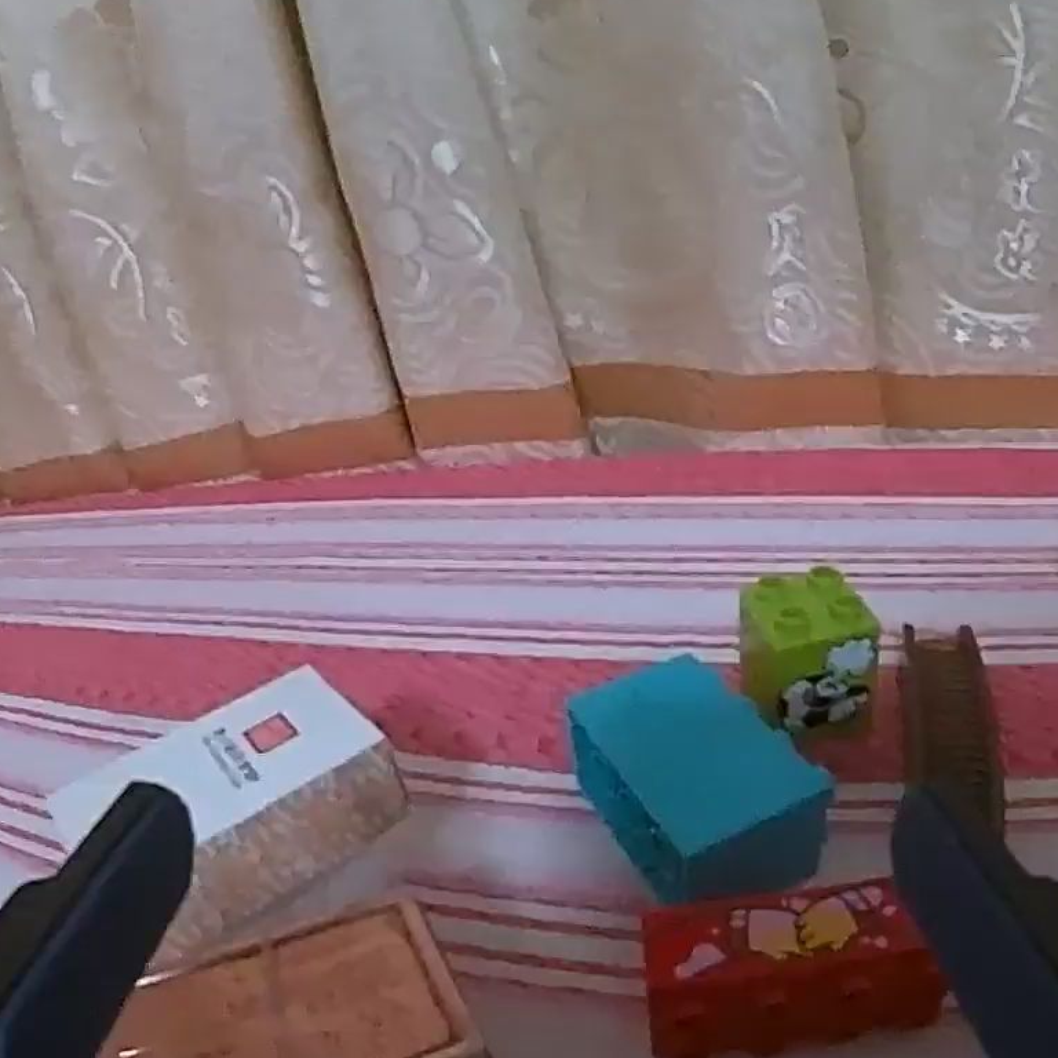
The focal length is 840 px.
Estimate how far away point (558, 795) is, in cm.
22.6
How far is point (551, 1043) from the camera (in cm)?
15.8
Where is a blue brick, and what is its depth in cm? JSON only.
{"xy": [712, 803], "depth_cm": 17.6}
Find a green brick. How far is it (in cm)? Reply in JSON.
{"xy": [805, 661], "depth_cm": 21.3}
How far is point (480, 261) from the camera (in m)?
0.374
